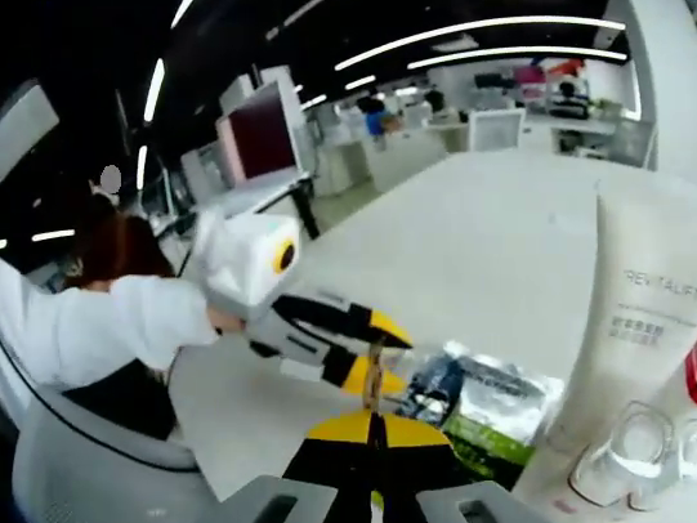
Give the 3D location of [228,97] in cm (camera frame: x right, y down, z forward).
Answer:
(-203.3, -273.6, 362.0)

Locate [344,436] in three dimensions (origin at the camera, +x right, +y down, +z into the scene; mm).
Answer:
(-3, 58, 78)

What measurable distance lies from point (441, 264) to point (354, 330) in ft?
0.620

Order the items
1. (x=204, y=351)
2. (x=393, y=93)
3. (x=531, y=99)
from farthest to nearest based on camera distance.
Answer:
1. (x=393, y=93)
2. (x=531, y=99)
3. (x=204, y=351)

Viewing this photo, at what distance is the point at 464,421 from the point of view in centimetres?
17.0

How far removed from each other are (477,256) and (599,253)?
31.3 cm

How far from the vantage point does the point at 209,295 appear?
0.199m

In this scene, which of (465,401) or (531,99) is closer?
(465,401)

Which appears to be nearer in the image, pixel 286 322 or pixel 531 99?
pixel 286 322

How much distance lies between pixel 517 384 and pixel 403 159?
8.903 ft

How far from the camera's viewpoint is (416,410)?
195 millimetres

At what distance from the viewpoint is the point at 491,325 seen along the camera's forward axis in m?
0.246

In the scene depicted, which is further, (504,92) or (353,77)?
(353,77)

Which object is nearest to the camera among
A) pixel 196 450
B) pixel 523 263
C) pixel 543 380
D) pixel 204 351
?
pixel 543 380

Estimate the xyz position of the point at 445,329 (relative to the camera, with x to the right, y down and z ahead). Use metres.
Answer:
(0.100, 0.070, 0.266)

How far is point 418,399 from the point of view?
20.4cm

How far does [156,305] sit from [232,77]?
4788mm

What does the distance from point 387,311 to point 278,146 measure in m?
0.473

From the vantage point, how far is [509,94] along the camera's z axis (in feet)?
9.760

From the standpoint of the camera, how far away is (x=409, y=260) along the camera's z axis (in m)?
0.403

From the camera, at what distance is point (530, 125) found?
1604mm

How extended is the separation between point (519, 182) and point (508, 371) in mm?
558

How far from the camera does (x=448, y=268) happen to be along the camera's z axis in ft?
1.162
